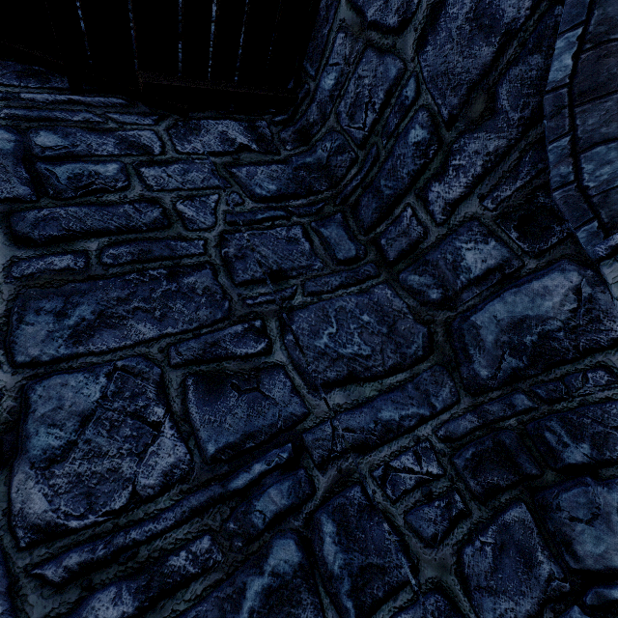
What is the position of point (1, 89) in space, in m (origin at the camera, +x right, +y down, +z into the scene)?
(-2.49, -1.78, 2.51)

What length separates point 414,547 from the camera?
75.0 inches

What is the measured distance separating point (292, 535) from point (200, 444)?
0.72 metres

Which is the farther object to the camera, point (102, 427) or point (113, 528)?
point (102, 427)

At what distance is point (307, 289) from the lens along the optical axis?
2.58 meters

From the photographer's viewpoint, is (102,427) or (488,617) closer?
(102,427)

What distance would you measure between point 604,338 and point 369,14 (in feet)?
9.55

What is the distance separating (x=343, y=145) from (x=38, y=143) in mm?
2565

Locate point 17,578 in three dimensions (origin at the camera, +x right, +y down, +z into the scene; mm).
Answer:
(-1238, 1148, 1314)

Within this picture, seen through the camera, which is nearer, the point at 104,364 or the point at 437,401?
the point at 104,364

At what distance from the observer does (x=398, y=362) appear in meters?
2.54

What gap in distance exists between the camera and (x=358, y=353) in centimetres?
245

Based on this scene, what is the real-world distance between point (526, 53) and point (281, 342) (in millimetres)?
2264

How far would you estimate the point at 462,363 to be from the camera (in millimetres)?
2496

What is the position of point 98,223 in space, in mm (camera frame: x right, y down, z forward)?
(-1515, -616, 2229)

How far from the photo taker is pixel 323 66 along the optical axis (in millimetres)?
3062

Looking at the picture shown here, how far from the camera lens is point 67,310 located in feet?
6.17

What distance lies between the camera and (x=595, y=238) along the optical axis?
5.41ft

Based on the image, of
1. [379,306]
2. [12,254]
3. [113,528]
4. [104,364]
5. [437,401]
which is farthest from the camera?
[379,306]

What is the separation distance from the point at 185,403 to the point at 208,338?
0.44 meters

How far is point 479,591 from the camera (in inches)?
75.2

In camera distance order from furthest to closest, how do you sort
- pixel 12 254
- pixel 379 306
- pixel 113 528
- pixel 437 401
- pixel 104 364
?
pixel 379 306
pixel 437 401
pixel 12 254
pixel 104 364
pixel 113 528

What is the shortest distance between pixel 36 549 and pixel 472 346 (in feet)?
9.28
